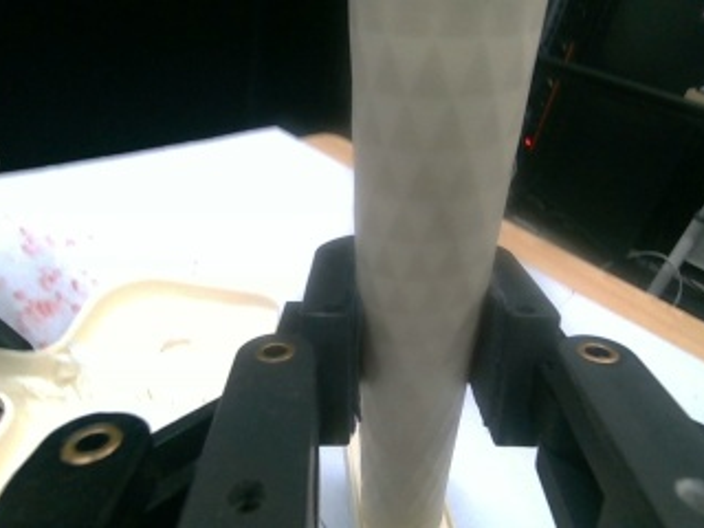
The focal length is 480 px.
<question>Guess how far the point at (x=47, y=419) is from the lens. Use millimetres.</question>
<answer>233 millimetres</answer>
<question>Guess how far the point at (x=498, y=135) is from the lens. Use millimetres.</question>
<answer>65 millimetres</answer>
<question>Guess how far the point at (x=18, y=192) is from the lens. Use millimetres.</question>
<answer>389 millimetres</answer>
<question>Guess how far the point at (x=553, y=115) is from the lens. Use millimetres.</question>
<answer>1761 millimetres</answer>
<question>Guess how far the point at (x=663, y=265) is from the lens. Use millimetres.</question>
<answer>1487 millimetres</answer>
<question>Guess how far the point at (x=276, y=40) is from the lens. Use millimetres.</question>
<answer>1327 millimetres</answer>
